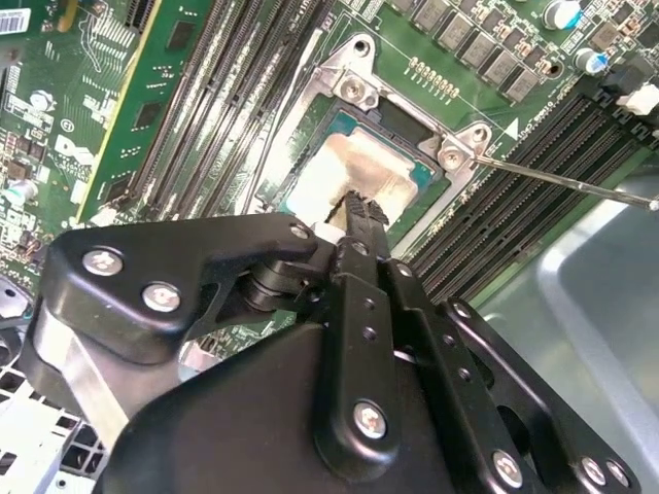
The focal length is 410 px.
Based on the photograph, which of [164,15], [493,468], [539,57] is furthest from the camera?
[539,57]

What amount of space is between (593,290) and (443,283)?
0.061 meters

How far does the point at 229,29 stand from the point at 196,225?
8.4 centimetres

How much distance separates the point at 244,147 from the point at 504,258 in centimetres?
12.5

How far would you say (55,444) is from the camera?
224mm

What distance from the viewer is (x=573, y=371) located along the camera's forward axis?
0.148 meters

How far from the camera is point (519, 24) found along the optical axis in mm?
136

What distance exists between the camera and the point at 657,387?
0.407 feet

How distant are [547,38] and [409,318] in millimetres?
111

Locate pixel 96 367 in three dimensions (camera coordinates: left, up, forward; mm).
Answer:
(36, -19, 62)

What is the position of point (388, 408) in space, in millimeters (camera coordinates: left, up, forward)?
(-10, -26, 66)

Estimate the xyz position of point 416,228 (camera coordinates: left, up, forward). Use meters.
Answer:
(-0.039, 0.007, 0.180)

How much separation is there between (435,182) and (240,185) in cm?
8.1

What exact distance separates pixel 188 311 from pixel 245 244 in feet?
0.094

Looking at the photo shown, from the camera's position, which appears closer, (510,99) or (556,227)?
(510,99)

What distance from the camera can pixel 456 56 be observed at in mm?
142

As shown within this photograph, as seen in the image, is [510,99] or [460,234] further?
[460,234]

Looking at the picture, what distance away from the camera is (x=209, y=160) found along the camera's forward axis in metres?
0.166

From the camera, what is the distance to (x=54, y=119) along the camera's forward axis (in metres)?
0.161

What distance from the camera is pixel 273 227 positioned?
0.109 metres

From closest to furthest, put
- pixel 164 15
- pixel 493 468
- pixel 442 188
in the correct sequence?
pixel 493 468, pixel 164 15, pixel 442 188

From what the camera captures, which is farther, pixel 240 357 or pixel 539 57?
pixel 539 57

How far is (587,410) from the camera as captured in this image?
13.7cm
